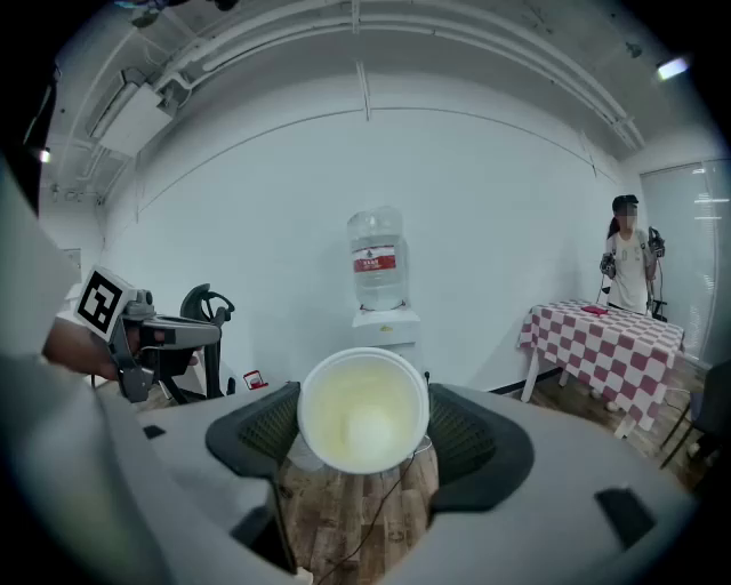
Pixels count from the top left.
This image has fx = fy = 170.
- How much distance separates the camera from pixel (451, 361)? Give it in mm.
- Pixel (451, 361) sits about 1009 mm away.
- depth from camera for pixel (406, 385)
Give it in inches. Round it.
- About 3 in from the camera.
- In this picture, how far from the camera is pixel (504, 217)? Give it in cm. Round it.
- Somewhere near 86 cm.
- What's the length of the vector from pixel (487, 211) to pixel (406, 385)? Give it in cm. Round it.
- Estimated: 119 cm.
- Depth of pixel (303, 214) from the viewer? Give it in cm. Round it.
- I'd say 92 cm.
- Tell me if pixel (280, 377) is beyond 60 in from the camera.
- No.
